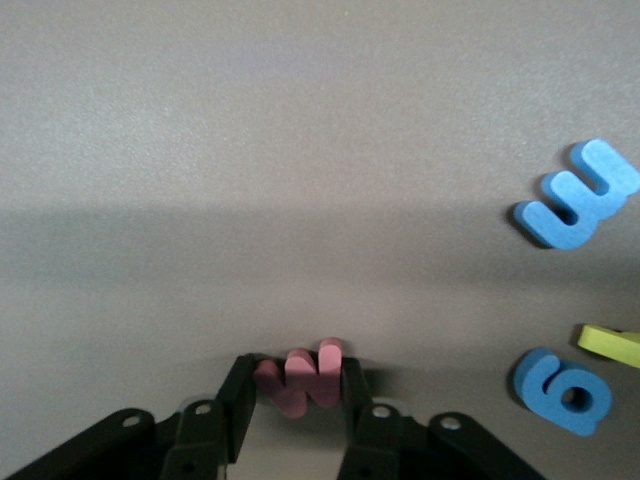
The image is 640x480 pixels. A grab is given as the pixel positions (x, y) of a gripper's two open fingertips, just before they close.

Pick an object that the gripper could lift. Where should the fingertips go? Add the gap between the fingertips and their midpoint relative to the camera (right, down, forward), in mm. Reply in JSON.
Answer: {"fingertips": [[504, 358], [611, 414]], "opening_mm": 46, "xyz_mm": [90, 54, 147]}

